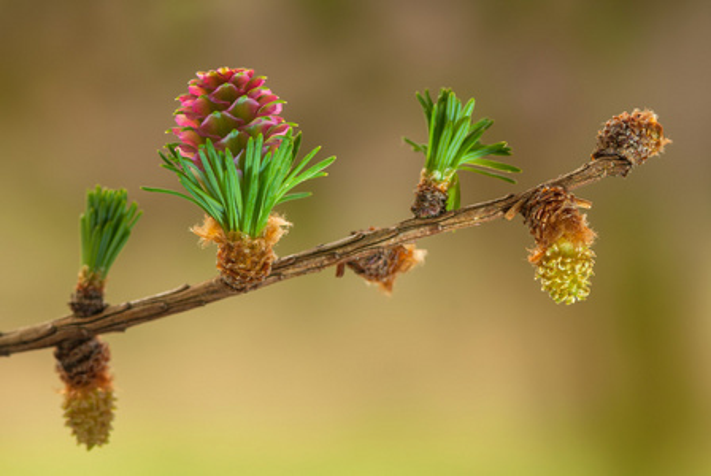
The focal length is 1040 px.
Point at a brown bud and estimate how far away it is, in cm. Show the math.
Pixel: (86, 389)
Endpoints: (80, 340), (92, 446)
Apparent size = √((92 − 80)² + (446 − 340)²) = 107 px
Real size ≈ 1.1 cm
Depth = focal length × real size ÷ apparent size = 1040 × 1.1 ÷ 107 = 10.7 cm
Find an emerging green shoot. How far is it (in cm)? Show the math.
Pixel: (243, 181)
Endpoints: (145, 189), (326, 173)
Apparent size = √((326 − 145)² + (189 − 173)²) = 182 px
Real size ≈ 1.6 cm
Depth = focal length × real size ÷ apparent size = 1040 × 1.6 ÷ 182 = 9.1 cm
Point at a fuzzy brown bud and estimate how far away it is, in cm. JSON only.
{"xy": [388, 265], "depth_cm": 10.1}
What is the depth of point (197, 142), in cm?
9.2
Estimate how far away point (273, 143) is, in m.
0.092
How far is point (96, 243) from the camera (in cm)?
10.5
